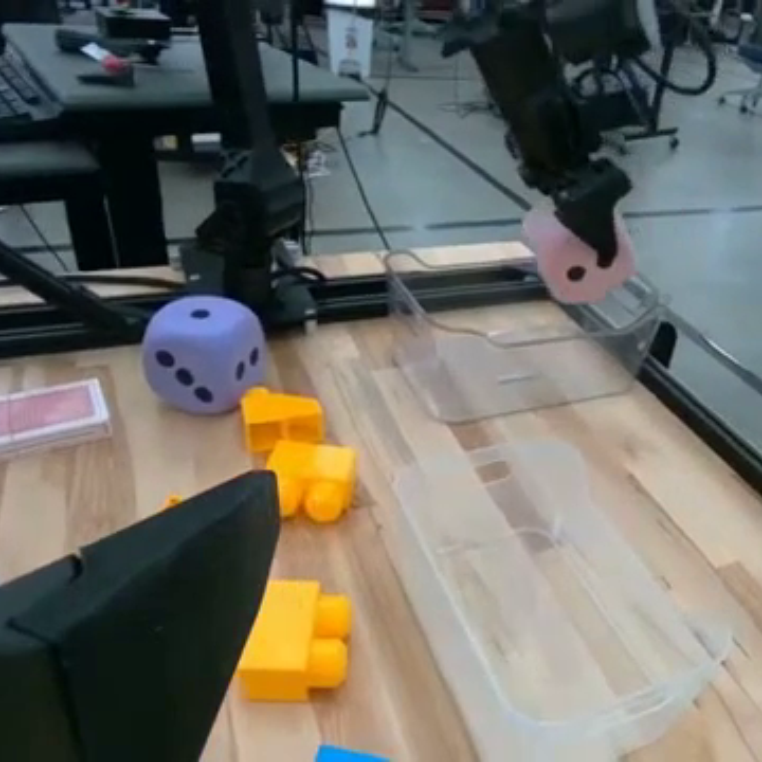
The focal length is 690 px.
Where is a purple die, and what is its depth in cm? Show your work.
Position in the image: (204, 348)
Edges: (142, 355), (263, 355)
Apparent size = 263 - 142 = 121 px
True size ≈ 9.9 cm
Depth = focal length * true size / apparent size = 690 * 9.9 / 121 = 56.5 cm
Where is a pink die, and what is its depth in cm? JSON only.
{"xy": [581, 282], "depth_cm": 60.9}
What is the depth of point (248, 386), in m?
0.619
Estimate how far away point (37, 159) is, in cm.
93.2
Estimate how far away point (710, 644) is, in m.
0.463
